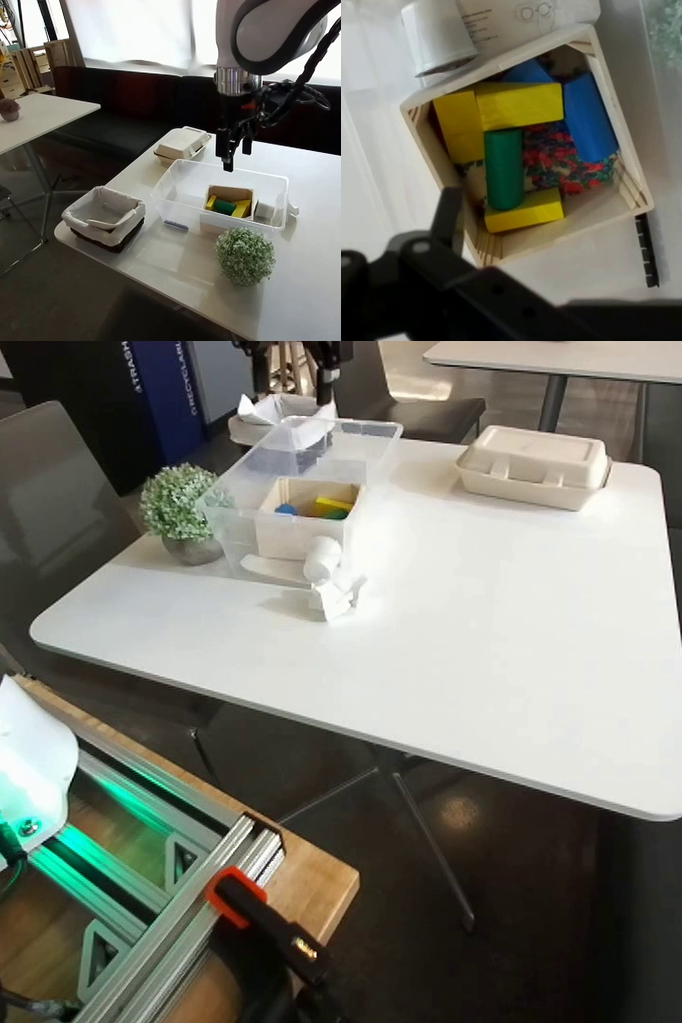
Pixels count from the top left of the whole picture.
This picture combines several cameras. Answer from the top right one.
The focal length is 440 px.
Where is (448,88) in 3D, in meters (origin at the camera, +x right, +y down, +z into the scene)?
(-0.041, -0.054, 0.287)

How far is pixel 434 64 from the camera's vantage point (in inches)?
11.39

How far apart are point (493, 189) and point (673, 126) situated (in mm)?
155

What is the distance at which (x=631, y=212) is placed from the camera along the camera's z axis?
12.27 inches

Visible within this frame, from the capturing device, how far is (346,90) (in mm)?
340

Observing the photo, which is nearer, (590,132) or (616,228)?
(590,132)

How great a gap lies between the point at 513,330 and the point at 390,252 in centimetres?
5.3

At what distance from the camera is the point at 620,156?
343mm

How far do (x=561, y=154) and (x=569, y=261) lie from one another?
0.346 ft

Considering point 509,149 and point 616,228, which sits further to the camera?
point 616,228

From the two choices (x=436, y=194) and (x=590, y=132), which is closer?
(x=590, y=132)

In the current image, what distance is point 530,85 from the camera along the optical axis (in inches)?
12.08

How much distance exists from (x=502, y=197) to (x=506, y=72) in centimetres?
9.4

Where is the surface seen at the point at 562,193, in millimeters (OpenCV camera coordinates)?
(41, 19, 365)

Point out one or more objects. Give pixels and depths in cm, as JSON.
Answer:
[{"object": "green block", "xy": [504, 169], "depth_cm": 33.1}, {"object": "small wooden box", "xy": [569, 233], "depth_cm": 31.8}, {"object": "white cup", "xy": [440, 37], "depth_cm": 29.0}]

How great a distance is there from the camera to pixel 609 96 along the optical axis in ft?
0.933

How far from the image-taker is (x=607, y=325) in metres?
0.092

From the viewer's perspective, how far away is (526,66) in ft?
1.012
